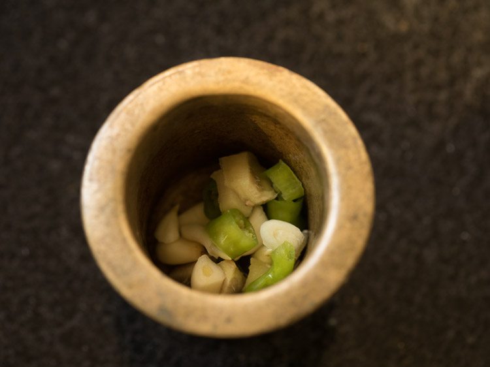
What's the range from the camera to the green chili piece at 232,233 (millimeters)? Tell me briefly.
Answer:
About 329 millimetres from the camera.
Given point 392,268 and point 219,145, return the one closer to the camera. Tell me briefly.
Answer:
The nearer one is point 219,145.
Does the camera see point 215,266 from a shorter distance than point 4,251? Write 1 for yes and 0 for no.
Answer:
1
